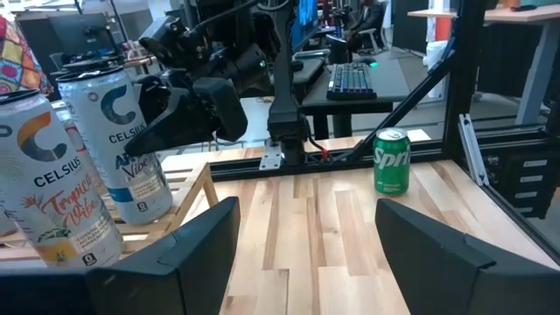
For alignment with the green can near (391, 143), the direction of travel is right.
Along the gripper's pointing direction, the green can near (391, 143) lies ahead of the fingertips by 39cm.
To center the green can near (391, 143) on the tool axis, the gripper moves 18cm right and 9cm down.
